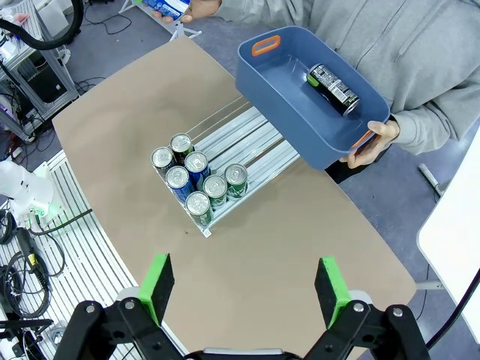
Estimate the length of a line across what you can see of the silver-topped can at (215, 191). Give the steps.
True span ≈ 4.5 cm
Endpoints: (207, 195), (226, 186)
Span in the image = √((226 − 207)² + (195 − 186)²) = 21 px
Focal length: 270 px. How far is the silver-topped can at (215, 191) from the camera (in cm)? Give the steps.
Depth = focal length × true span ÷ span in the image = 270 × 4.5 ÷ 21 = 57.9 cm
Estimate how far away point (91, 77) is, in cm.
189.5
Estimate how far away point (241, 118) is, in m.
0.786
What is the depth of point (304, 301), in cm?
63.7
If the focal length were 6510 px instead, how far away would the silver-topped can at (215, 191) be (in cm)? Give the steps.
Depth = focal length × true span ÷ span in the image = 6510 × 4.5 ÷ 21 = 1395.0 cm
